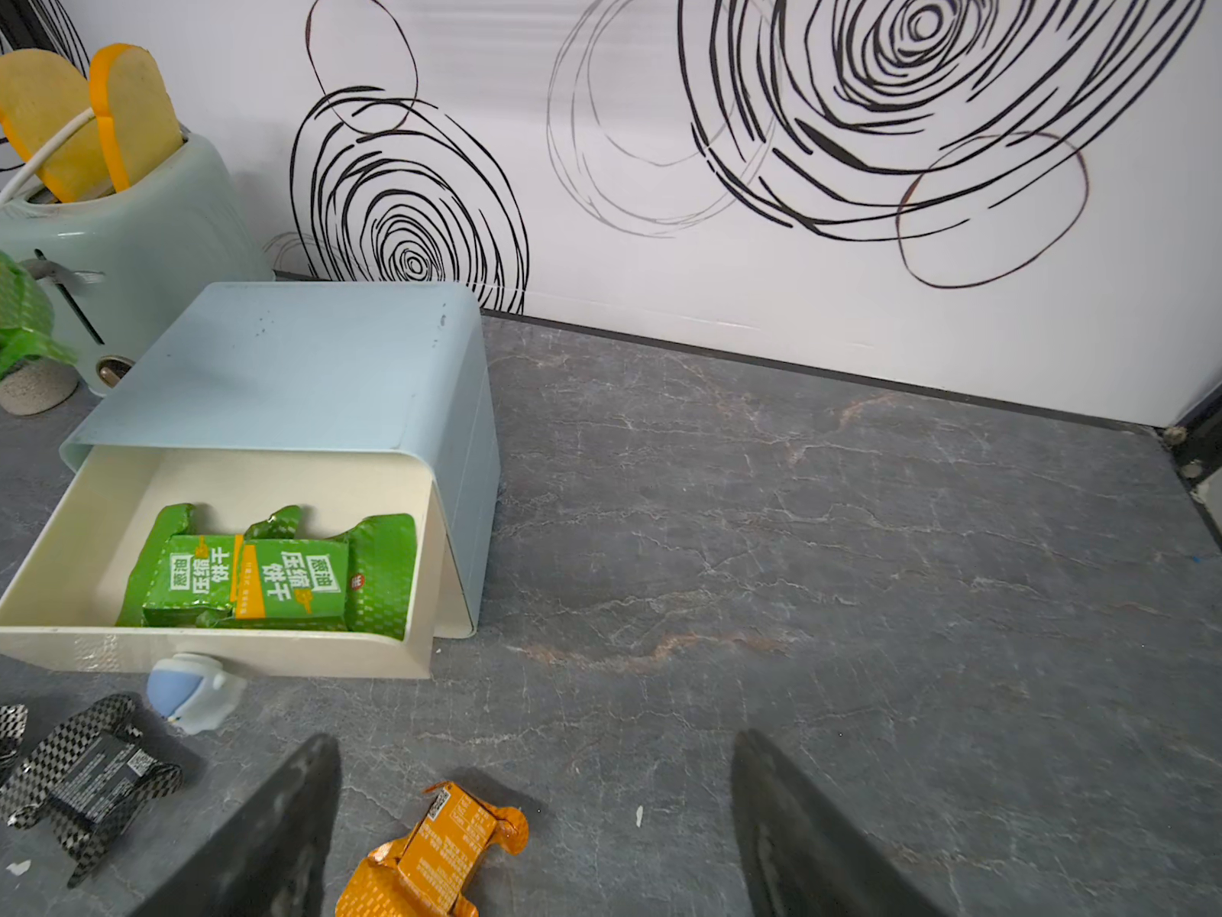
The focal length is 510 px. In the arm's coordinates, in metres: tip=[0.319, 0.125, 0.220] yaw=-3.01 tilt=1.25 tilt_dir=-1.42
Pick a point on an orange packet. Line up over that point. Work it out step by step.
Orange packet: at (412, 876)
Where the gripper would land: (570, 904)
Error right in the picture ≈ -0.074 m
Error up in the picture ≈ 0.008 m
Picture right, in the arm's axes = (cos(yaw), sin(yaw)) = (cos(-3.01), sin(-3.01)) = (-0.991, -0.131)
Picture up, in the arm's axes = (-sin(yaw), cos(yaw)) = (0.131, -0.991)
Move = error right · picture right + error up · picture up = -0.074 · (-0.991, -0.131) + 0.008 · (0.131, -0.991) = (0.074, 0.002) m
Goal = tip + move = (0.319, 0.125) + (0.074, 0.002) = (0.393, 0.127) m
Distance to move = √(0.074² + 0.002²) = 0.074 m
Lined up already (within 0.02 m)? 0.074 ≥ 0.02, so no
